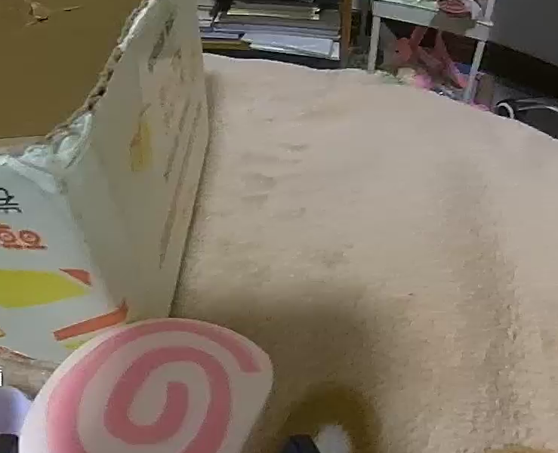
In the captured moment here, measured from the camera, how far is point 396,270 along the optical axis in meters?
0.204

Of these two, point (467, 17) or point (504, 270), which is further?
point (467, 17)

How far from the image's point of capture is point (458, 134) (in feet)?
0.896

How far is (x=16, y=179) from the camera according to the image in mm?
79

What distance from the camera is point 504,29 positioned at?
40.94 inches

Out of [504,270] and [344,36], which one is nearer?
[504,270]

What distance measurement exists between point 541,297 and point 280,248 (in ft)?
0.429

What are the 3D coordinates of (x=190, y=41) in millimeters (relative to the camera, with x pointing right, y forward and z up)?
(-31, 175, 75)

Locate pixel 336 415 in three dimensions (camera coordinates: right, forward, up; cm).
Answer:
(2.4, 16.3, -6.8)

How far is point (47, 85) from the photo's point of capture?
0.721 feet

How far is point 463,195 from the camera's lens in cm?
23.8

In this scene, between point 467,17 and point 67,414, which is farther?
point 467,17

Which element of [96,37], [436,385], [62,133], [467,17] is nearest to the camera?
[62,133]

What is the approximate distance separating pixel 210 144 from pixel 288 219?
6.4cm

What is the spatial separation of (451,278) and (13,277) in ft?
0.583

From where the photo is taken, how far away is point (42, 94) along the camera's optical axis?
22.4 centimetres

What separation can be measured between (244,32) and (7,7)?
787mm

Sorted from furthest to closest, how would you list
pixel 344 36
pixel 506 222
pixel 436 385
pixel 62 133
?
pixel 344 36 → pixel 506 222 → pixel 436 385 → pixel 62 133

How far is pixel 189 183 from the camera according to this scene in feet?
0.641

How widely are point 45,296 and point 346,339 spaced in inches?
4.60

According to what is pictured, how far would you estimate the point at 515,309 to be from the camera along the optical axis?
0.639ft

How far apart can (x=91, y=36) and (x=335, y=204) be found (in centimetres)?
14.1

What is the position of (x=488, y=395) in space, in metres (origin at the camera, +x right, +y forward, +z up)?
(0.089, 0.169, -0.062)
